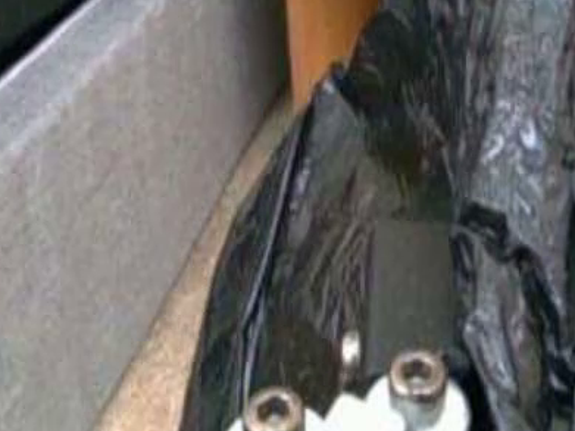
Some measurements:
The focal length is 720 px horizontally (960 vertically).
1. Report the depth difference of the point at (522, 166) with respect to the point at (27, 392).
-13.3in
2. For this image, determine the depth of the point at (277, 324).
5.6in
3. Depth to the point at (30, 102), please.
17.0in
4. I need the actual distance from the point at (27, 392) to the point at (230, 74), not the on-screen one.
10.9in
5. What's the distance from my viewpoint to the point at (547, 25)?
4.2in
